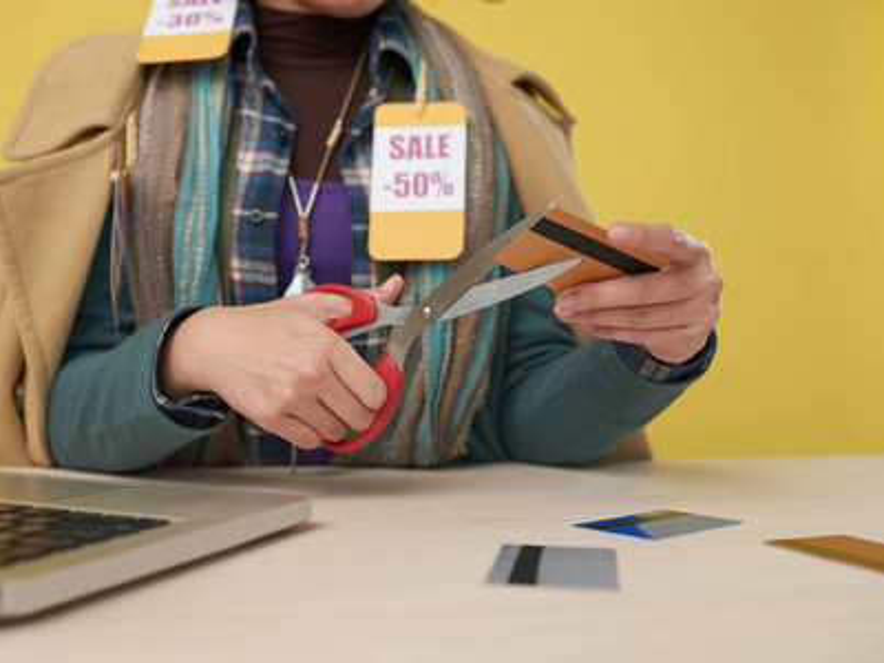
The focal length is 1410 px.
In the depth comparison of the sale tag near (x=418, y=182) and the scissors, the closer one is the scissors.
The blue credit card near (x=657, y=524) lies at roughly 71 centimeters from the camera.
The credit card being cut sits 76 centimeters from the camera.
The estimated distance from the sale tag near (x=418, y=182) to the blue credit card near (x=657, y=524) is 39 centimeters.
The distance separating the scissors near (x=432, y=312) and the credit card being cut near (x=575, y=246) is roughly 10 centimeters.
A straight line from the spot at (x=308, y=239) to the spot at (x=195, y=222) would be 9 centimeters long.
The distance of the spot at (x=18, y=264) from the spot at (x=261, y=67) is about 24 centimeters.
